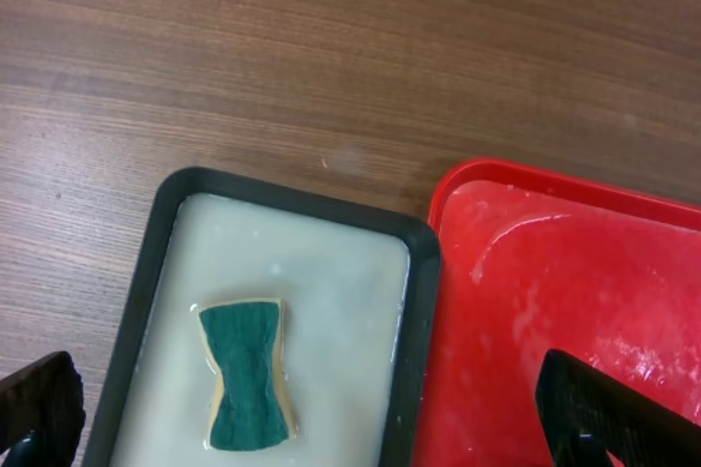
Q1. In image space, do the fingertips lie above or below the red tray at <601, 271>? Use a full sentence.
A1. In the camera image, the fingertips are below the red tray at <601, 271>.

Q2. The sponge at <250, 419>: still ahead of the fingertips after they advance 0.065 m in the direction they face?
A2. yep

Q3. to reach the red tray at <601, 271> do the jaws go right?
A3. yep

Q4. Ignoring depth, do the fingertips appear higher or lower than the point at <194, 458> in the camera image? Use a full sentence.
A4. The fingertips are higher in the camera image.

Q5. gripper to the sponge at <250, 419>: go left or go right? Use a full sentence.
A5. Relative to the end effector, the sponge at <250, 419> falls on the left.

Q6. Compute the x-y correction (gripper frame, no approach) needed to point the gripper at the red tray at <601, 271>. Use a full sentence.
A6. It's 8.8 in to the right and 4.8 in down in the gripper's frame.

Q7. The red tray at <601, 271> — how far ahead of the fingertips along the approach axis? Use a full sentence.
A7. The gripper's remaining advance to be level with the red tray at <601, 271> is 8.8 in.

